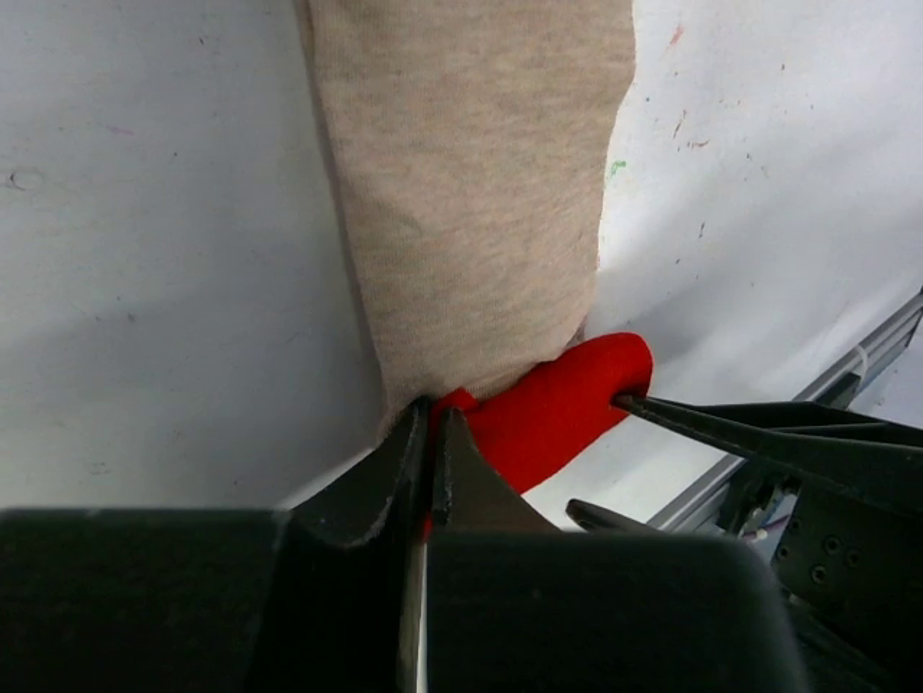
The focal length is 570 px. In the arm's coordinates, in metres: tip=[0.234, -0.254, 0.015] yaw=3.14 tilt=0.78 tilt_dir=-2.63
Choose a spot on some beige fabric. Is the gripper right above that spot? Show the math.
Beige fabric: pixel (469, 109)
Going straight down, the gripper lands at: (415, 400)
Error right in the image ~ 0.015 m
Error up in the image ~ 0.074 m
Image right, in the arm's axes = (cos(yaw), sin(yaw)) = (cos(3.14), sin(3.14)) = (-1.000, 0.002)
Image up, in the arm's axes = (-sin(yaw), cos(yaw)) = (-0.002, -1.000)
Move = error right * image right + error up * image up = 0.015 * (-1.000, 0.002) + 0.074 * (-0.002, -1.000) = (-0.015, -0.074) m
Target = tip + move = (0.234, -0.254) + (-0.015, -0.074) = (0.219, -0.328) m
Length of the move = sqrt((-0.015)**2 + (-0.074)**2) = 0.076 m
Lined up (within 0.02 m)? 0.076 >= 0.02, so no
